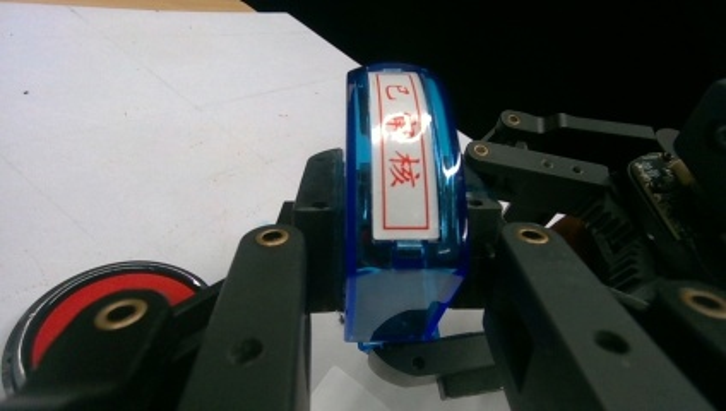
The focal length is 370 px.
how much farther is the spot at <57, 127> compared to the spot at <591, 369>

15.9 cm

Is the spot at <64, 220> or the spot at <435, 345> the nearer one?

the spot at <435, 345>

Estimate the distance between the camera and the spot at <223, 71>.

33.4 cm

